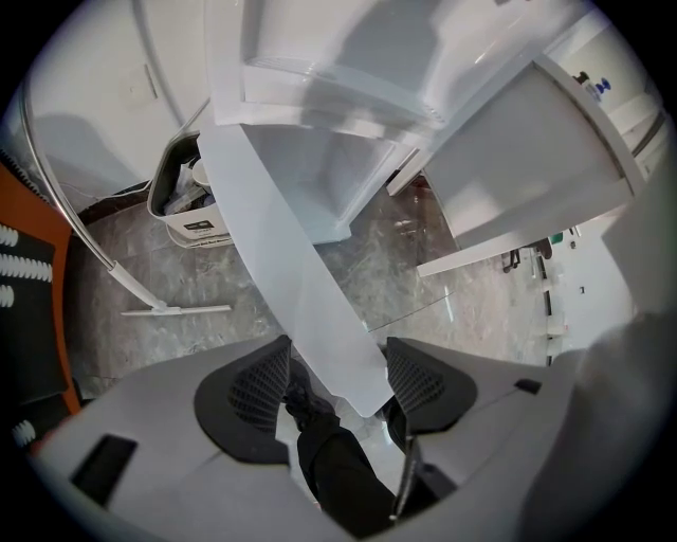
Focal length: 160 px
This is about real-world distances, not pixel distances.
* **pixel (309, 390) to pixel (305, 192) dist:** 22.9 in
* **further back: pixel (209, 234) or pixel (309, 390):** pixel (309, 390)
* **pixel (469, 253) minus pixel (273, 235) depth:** 13.6 in
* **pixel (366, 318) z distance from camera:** 20.7 in
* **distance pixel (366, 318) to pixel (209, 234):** 20.5 in
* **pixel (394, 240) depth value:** 25.5 in
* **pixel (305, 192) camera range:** 18.2 in
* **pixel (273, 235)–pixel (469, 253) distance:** 23.1 in
